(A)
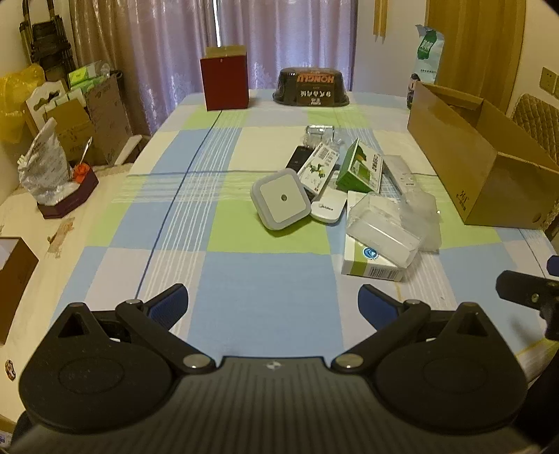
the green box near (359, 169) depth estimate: 34.6 centimetres
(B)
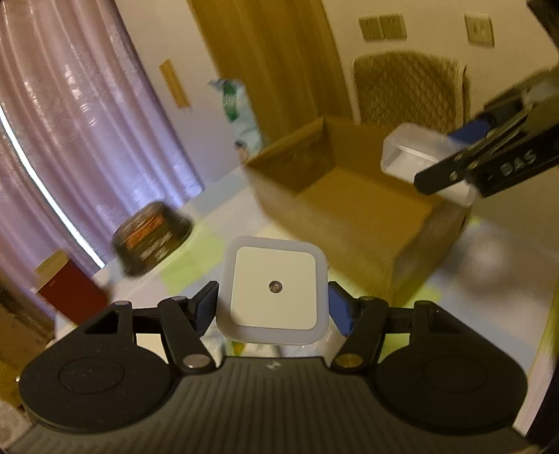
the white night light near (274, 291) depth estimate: 13.9 centimetres
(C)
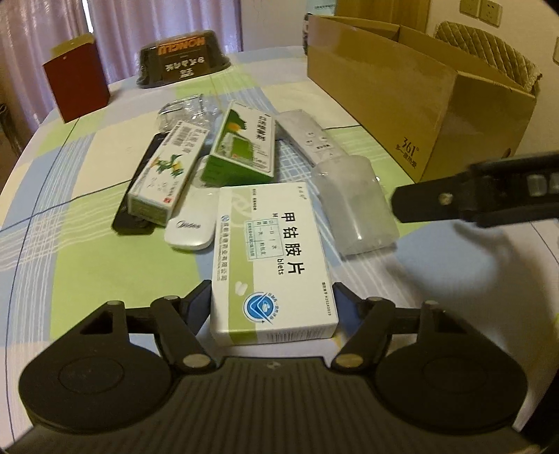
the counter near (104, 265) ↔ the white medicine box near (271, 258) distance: 14.5 centimetres
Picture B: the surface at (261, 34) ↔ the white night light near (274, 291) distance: 77.3 centimetres
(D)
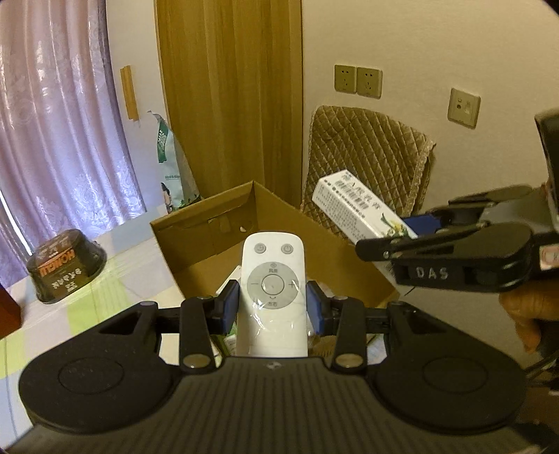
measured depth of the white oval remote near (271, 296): 14.6 centimetres
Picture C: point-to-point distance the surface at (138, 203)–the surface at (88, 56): 38.8 centimetres
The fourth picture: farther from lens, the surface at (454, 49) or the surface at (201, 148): The surface at (201, 148)
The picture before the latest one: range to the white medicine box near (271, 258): 15.1 centimetres
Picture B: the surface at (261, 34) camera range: 62.8 centimetres
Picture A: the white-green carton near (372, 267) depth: 25.7 centimetres
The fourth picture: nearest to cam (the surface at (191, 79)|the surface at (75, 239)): The surface at (75, 239)
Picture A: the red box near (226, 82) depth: 55.6 centimetres
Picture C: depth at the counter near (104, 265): 18.5 centimetres
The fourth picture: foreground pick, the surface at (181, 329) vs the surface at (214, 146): The surface at (181, 329)
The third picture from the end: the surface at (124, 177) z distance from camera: 127.5 centimetres
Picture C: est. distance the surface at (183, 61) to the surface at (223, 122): 33.1 centimetres
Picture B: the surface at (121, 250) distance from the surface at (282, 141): 40.7 centimetres
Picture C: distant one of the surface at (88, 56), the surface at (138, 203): The surface at (88, 56)
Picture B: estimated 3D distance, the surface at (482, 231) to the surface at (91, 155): 157.8 centimetres
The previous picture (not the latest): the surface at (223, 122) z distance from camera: 22.9 centimetres
